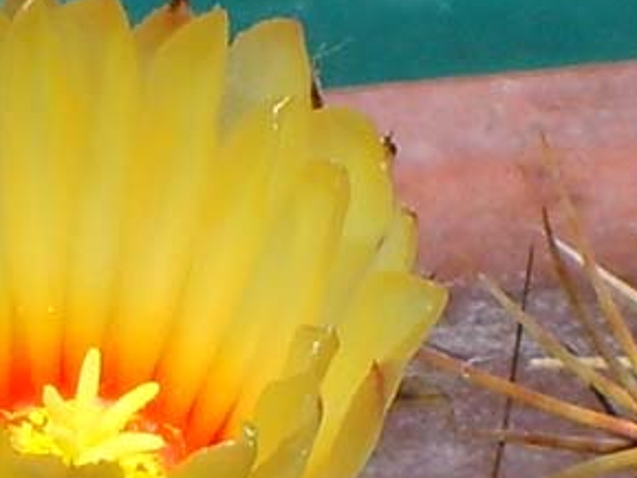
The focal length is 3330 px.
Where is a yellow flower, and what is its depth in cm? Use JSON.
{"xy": [113, 316], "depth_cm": 29.3}
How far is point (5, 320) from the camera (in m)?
0.293
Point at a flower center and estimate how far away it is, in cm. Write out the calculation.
Position in the image: (95, 430)
Edges: (20, 410), (164, 459)
Size in pixels = √((164 − 20)² + (459 − 410)²) = 152 px
True size ≈ 1.3 cm
Depth = focal length × true size ÷ size in pixels = 3330 × 1.3 ÷ 152 = 28.5 cm
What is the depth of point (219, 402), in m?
0.294
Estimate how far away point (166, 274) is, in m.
0.289
